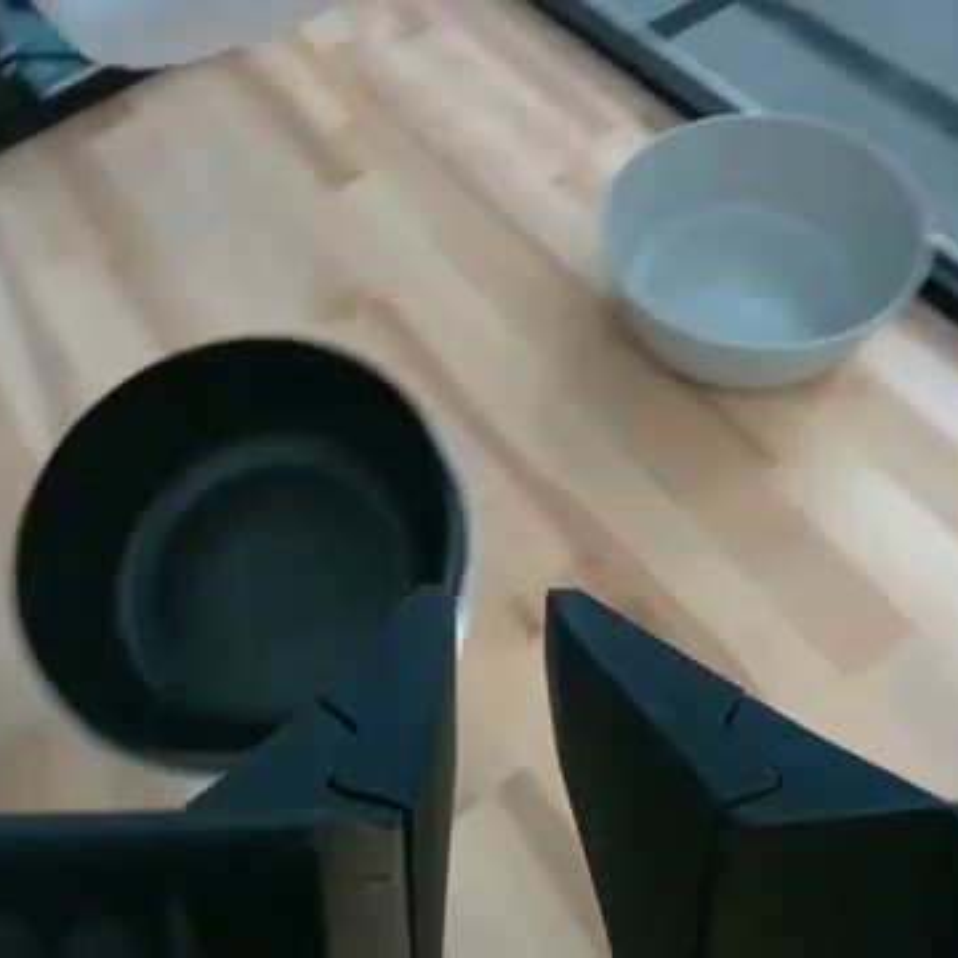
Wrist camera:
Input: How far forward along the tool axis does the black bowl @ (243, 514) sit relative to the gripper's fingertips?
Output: 0.244 metres.
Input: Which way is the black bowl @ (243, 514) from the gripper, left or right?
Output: Left.
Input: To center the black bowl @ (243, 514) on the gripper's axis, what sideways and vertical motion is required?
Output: 0.094 metres left and 0.091 metres down.
